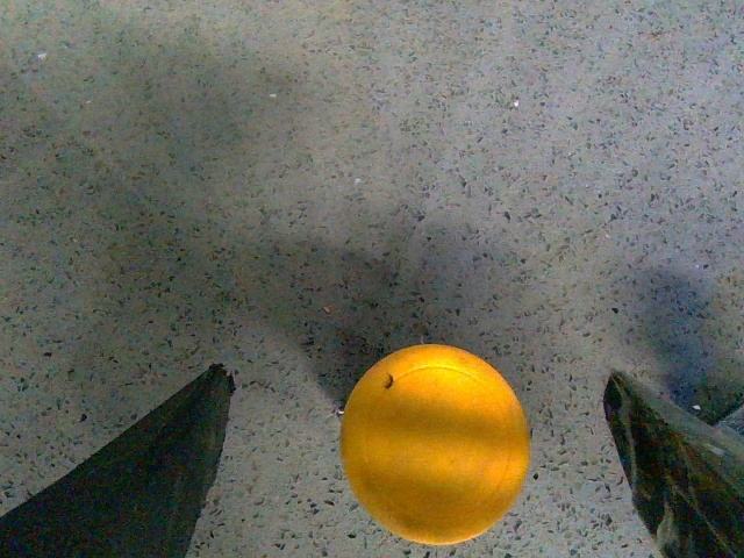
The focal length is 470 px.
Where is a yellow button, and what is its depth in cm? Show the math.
Location: (435, 433)
Opposite edges: (341, 444), (528, 444)
Span in the image = 528 − 341 = 187 px
Actual span ≈ 3.6 cm
Depth = focal length × actual span ÷ span in the image = 470 × 3.6 ÷ 187 = 9.0 cm
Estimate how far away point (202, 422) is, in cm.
8.6
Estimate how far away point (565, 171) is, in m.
0.198
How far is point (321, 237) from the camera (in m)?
0.185
